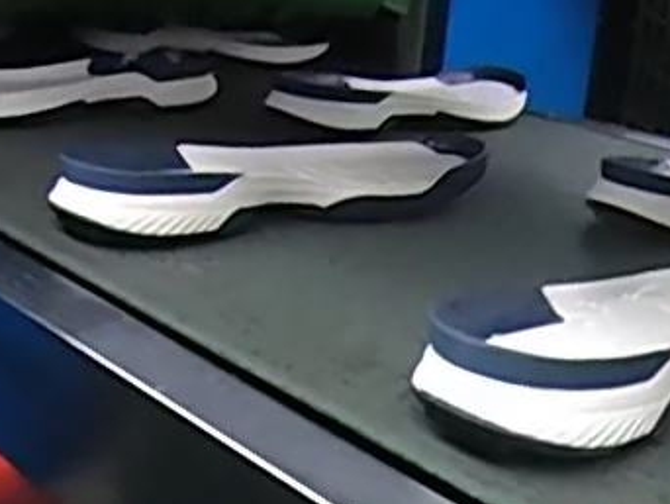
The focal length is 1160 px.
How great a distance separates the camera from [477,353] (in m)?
0.480

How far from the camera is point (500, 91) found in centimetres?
126.8

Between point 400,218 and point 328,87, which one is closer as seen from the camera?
point 400,218

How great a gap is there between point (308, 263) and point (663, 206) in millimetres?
291

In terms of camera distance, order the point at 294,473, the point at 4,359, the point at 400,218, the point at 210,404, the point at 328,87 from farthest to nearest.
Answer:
the point at 328,87
the point at 400,218
the point at 4,359
the point at 210,404
the point at 294,473

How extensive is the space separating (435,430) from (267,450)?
7.5 centimetres

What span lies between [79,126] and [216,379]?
1.909ft

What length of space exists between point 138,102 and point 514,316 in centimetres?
64.8

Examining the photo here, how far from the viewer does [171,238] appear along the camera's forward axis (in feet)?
2.405

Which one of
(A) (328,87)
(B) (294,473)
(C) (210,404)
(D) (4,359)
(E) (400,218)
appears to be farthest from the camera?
(A) (328,87)

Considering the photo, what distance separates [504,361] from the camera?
1.577 ft

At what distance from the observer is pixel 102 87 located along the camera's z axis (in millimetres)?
1096

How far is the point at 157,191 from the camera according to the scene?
73.5cm

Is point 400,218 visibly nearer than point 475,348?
No

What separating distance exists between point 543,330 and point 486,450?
9.9 cm

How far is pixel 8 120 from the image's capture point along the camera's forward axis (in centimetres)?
102.6

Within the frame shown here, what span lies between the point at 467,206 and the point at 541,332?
0.977ft

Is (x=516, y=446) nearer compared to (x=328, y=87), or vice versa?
(x=516, y=446)

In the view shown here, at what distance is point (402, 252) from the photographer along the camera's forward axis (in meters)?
0.798

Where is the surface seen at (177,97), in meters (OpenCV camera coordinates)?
(-0.154, -0.152, 1.141)

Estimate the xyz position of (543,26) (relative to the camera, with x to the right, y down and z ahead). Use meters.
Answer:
(0.272, -0.293, 1.480)

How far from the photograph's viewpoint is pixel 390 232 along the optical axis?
817 millimetres

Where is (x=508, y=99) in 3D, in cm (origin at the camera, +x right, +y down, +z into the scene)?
(19.2, -16.9, 126.7)
